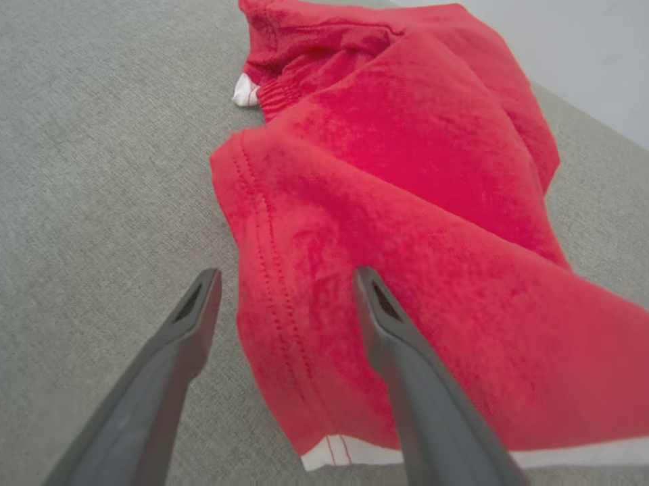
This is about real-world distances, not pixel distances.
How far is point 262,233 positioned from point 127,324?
0.244 ft

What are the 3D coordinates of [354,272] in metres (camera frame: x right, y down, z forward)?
(0.010, 0.010, 0.108)

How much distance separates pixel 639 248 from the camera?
0.616 ft

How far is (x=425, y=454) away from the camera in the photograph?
0.197 ft

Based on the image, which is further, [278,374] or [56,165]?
[56,165]

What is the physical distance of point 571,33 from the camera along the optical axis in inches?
15.81

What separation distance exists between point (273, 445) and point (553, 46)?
0.521m

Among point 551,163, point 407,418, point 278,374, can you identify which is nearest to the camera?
point 407,418

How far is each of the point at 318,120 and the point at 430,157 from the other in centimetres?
4.9

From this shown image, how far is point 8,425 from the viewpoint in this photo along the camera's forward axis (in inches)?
4.51

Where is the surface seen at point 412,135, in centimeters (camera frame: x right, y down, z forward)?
(3.6, -4.4, 14.1)

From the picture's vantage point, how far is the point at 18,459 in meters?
0.110

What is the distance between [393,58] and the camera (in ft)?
0.478

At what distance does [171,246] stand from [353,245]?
8.9 cm

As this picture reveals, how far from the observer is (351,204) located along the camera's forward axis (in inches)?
4.83

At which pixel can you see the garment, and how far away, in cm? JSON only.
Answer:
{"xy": [406, 169], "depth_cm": 14.0}

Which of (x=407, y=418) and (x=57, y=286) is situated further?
(x=57, y=286)

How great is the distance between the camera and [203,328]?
85 mm
